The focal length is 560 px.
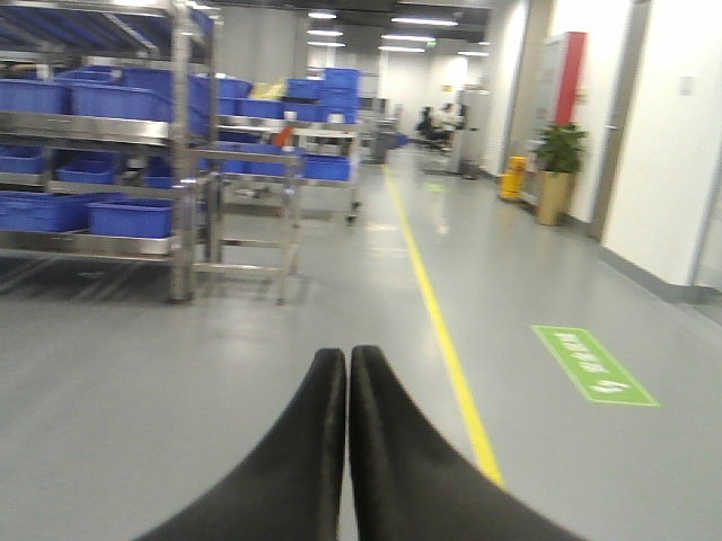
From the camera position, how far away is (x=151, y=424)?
175.1 centimetres

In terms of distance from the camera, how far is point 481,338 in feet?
8.53

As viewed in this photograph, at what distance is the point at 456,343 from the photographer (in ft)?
8.31

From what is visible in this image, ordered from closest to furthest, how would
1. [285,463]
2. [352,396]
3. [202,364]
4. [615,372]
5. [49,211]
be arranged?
[285,463]
[352,396]
[202,364]
[615,372]
[49,211]

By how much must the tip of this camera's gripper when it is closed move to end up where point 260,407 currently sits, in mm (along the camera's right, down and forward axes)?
(-307, 519, 1774)

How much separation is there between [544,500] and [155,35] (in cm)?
265.7

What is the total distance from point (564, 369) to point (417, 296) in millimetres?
949

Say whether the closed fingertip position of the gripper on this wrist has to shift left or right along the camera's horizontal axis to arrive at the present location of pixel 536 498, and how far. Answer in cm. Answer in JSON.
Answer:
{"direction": "right", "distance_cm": 51.0}

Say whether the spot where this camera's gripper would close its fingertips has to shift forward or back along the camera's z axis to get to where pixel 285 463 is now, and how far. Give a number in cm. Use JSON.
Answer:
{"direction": "back", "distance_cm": 4.7}

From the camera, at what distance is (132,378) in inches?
79.81

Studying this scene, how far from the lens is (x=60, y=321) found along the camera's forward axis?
2.47m

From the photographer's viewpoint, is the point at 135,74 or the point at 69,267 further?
the point at 69,267

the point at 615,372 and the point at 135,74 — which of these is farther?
the point at 135,74

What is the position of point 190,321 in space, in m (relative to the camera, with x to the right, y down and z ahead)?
(-0.736, 0.349, 2.560)

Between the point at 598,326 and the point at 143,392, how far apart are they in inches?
86.78

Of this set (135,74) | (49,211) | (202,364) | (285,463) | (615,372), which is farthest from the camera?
(135,74)

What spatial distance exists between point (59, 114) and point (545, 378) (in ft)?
7.73

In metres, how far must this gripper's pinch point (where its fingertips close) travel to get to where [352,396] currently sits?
0.03

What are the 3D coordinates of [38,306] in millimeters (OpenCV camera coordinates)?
(-1461, 282, 2628)

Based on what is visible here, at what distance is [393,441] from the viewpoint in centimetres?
7.9

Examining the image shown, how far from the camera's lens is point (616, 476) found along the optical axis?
5.497ft

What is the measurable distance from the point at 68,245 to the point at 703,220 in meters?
3.38

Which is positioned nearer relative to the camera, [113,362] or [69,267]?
[113,362]

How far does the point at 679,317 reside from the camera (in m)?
3.12

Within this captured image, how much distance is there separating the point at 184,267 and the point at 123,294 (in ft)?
1.22

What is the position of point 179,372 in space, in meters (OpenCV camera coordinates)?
(-0.638, 0.474, 2.090)

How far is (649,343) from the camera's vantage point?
2.73 meters
